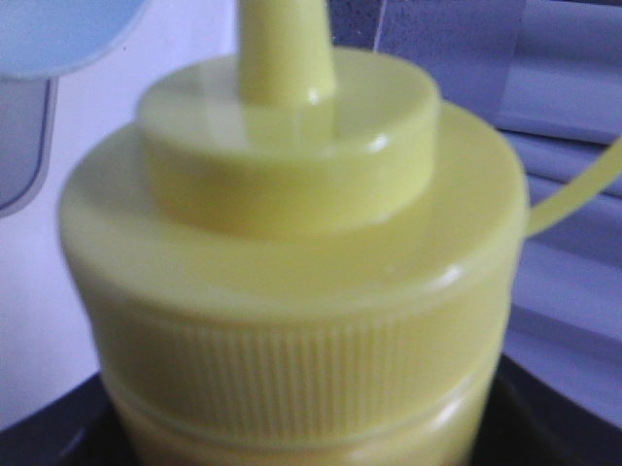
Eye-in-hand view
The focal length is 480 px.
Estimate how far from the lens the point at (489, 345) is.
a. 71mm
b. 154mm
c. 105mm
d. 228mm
a
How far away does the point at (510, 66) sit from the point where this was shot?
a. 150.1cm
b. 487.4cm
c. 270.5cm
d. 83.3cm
d
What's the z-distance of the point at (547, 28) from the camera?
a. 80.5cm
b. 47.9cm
a
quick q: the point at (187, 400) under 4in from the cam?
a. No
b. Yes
b
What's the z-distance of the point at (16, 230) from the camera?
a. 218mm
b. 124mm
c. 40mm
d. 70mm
a
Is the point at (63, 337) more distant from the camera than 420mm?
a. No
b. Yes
a
